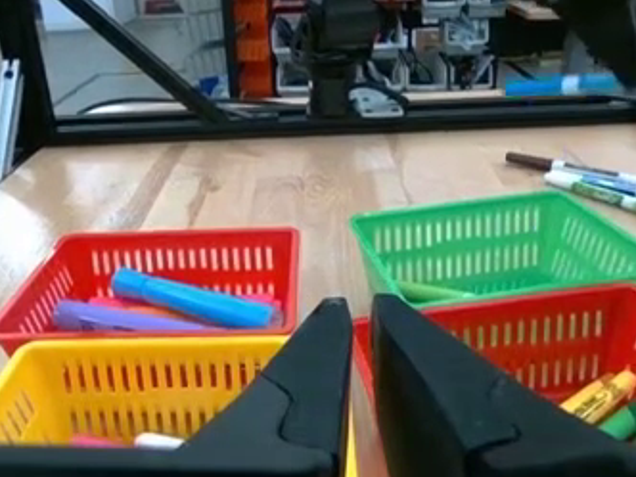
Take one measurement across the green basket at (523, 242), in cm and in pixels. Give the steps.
Physical size: about 15.4 cm
Edges: (362, 254), (634, 238)
Size in the image = sqrt((634 - 362)^2 + (254 - 238)^2) = 272 px
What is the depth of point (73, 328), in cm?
36.2
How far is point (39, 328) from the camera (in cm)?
35.3
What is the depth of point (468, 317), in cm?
31.4
